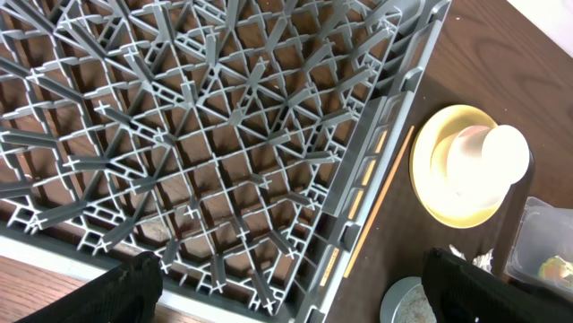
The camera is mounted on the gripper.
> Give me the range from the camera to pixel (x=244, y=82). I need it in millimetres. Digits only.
364
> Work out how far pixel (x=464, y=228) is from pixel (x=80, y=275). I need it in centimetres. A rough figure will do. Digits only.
52
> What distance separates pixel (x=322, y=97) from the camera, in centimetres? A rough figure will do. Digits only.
39
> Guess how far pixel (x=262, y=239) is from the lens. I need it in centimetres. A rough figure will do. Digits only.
36
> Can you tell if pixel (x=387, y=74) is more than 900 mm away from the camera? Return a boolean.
False
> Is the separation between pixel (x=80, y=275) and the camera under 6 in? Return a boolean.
False
